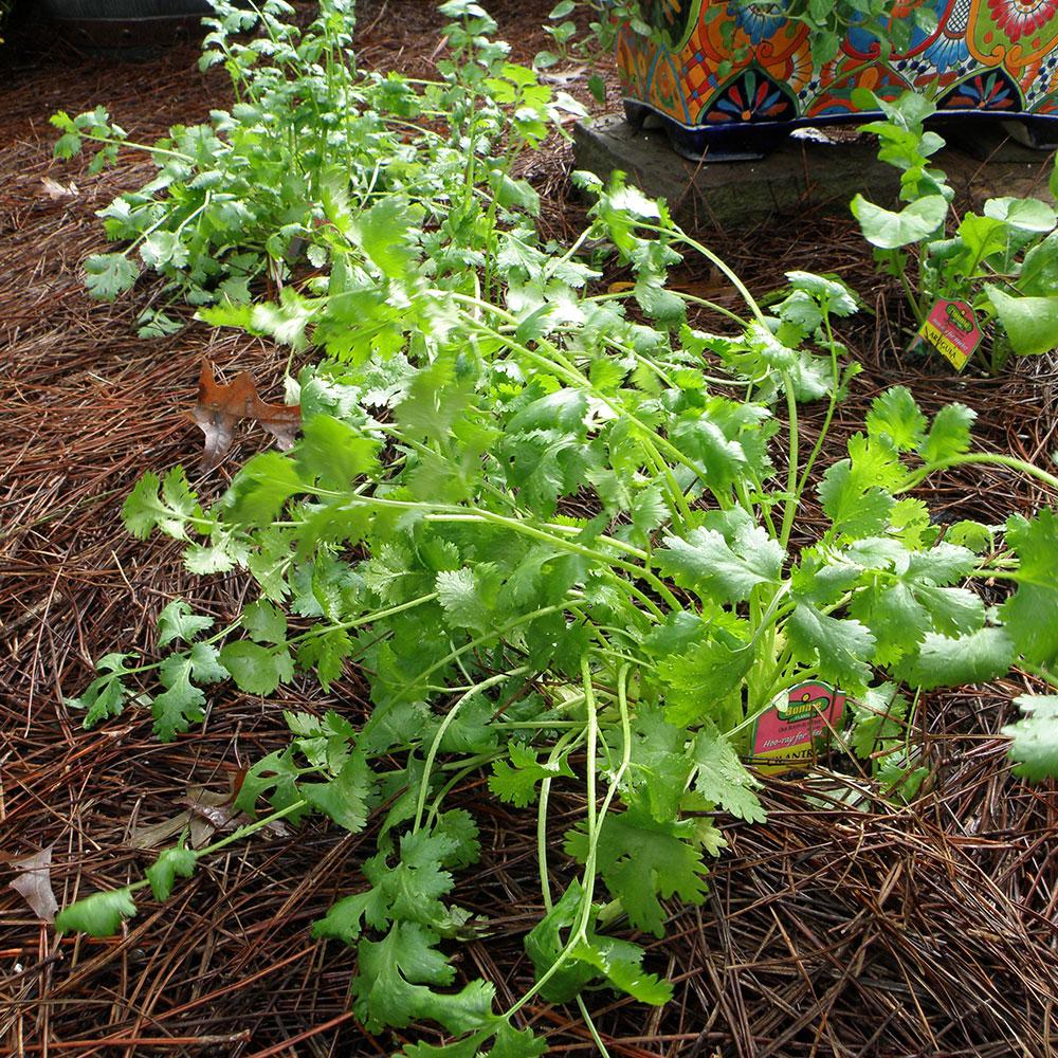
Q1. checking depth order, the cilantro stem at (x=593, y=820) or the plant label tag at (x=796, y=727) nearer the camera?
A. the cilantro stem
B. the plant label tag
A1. A

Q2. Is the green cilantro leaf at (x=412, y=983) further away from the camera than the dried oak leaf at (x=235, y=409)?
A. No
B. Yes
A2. A

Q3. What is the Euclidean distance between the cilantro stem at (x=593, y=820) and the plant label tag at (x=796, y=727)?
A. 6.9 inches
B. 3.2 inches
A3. A

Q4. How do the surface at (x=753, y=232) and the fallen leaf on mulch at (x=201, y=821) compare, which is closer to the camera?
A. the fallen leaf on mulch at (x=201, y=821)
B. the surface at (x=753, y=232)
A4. A

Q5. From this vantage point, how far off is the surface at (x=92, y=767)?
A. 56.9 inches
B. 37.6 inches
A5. B

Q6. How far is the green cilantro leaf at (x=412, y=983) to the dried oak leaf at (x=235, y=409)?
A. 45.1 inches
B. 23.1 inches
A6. B

